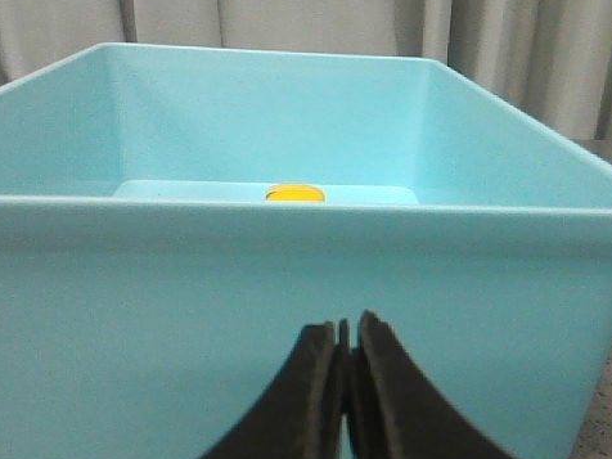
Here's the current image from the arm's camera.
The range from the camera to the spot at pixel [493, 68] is 66.3 centimetres.
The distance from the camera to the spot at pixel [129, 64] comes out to 45.0 centimetres.
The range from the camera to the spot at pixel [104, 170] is 43.6 centimetres.
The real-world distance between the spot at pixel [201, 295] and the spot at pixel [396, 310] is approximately 5.6 centimetres.
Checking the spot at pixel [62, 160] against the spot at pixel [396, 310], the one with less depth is the spot at pixel [396, 310].
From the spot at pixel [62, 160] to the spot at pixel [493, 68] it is 47.1 centimetres.
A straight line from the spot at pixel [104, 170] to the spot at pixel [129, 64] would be 7.7 centimetres long.
